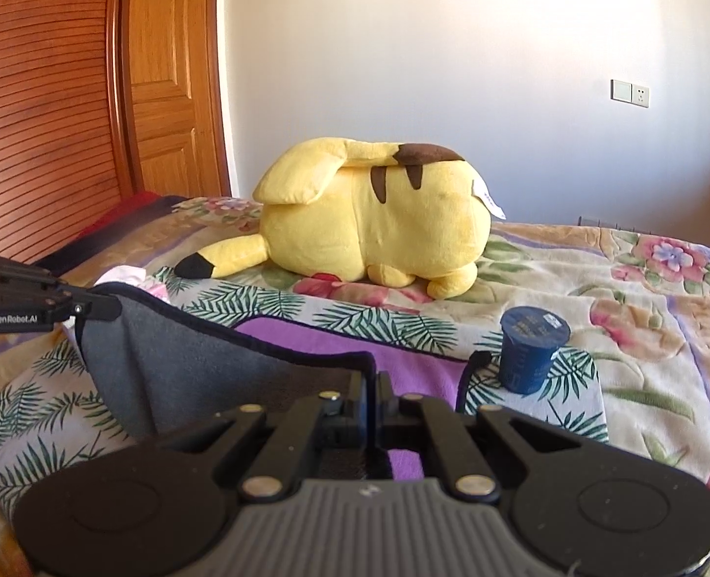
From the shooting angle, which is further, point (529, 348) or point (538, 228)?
point (538, 228)

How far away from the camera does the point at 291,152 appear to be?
550mm

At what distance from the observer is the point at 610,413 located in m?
0.29

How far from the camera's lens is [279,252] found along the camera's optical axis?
1.882 ft

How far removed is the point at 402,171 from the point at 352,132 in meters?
1.14

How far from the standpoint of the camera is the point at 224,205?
93.3cm

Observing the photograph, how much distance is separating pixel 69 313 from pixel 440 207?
44.6 centimetres

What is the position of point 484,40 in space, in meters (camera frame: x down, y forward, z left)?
(-0.973, 1.109, -0.490)

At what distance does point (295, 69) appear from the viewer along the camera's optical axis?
147.2 centimetres

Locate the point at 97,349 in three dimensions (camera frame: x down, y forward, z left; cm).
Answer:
(4.1, 20.4, 18.0)

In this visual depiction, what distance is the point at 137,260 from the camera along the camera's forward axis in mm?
639

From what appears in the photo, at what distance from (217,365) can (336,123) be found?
1.56m

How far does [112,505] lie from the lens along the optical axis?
0.04 meters

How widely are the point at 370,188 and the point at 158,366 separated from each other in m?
0.42

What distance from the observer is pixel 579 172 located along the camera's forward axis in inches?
46.83

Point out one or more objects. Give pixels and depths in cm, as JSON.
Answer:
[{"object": "dark blue cup", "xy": [531, 356], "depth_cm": 28.6}, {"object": "towel", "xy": [183, 361], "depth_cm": 19.3}]

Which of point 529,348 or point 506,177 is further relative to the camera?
point 506,177

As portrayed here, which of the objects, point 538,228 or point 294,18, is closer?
point 538,228
